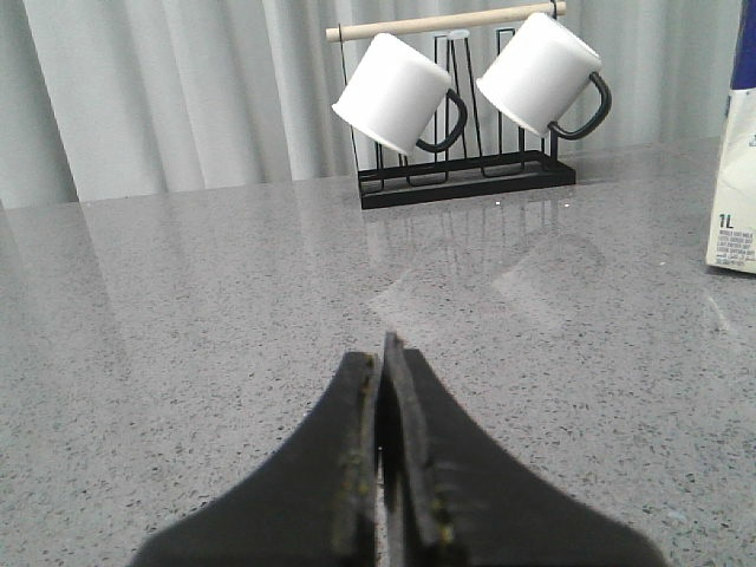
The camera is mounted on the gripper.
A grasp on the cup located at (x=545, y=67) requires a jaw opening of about 12 cm.
